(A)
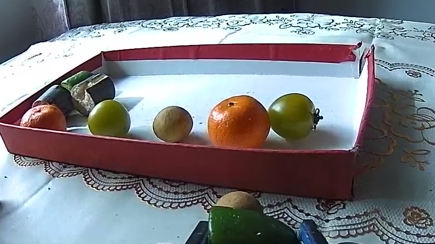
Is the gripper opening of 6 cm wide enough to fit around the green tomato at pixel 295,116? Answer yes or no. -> yes
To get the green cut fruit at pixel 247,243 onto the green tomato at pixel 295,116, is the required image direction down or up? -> up
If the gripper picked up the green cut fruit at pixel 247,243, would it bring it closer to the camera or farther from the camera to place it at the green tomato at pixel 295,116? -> farther
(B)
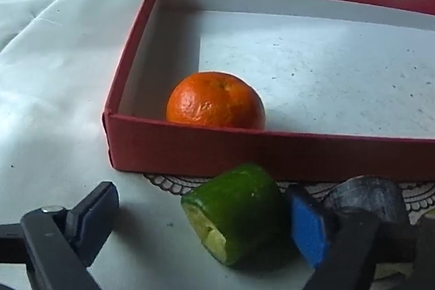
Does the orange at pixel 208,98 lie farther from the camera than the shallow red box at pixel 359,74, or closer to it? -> closer
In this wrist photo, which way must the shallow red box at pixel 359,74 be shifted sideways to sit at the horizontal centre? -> left
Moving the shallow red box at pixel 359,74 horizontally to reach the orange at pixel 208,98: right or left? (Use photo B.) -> left
